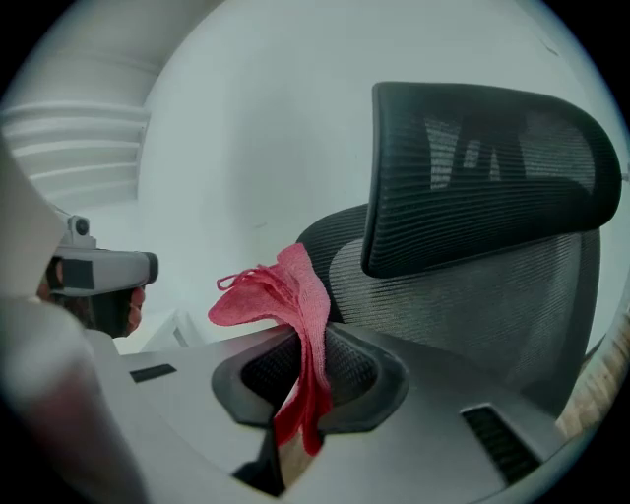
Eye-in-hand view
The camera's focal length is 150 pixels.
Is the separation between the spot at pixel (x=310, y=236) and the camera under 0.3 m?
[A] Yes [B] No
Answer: [A]
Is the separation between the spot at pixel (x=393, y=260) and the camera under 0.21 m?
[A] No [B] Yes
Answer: [B]
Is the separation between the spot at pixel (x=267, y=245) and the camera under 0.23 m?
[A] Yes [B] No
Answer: [B]
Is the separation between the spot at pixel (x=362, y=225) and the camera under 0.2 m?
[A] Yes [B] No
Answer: [A]
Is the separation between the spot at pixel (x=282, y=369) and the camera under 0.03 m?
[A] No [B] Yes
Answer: [A]
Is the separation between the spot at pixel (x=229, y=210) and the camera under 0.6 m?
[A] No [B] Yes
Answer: [B]
